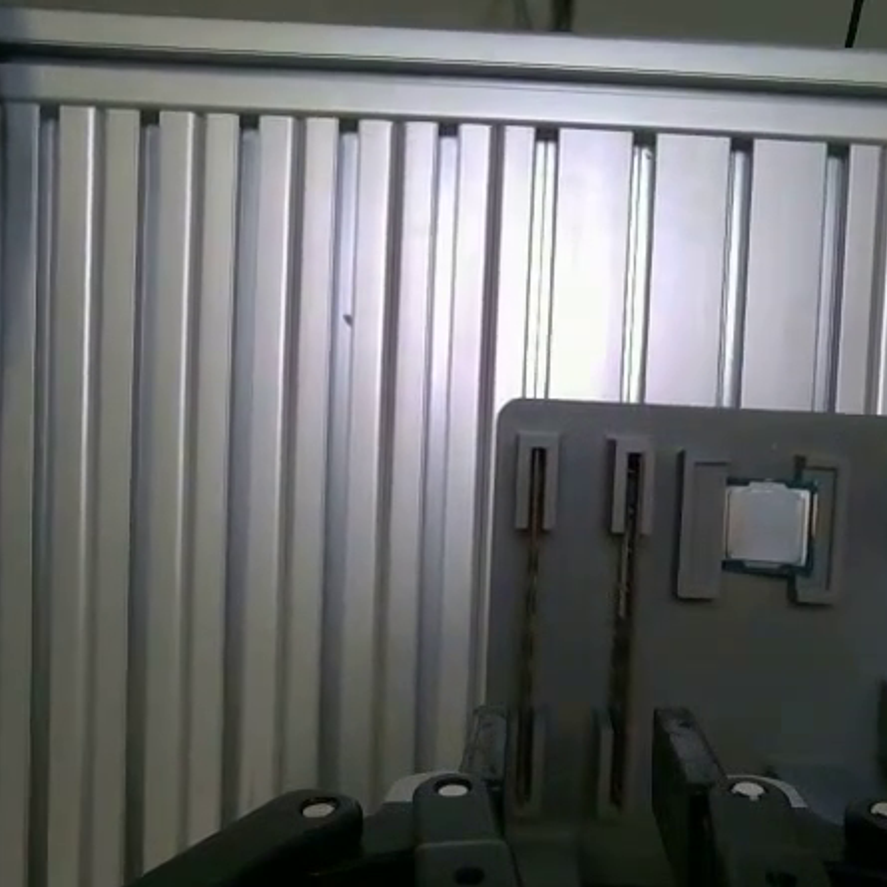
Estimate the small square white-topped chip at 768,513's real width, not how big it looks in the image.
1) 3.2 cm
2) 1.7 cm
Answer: 1)
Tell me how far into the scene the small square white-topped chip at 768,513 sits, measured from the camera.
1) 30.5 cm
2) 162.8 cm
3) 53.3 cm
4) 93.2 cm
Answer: 1)
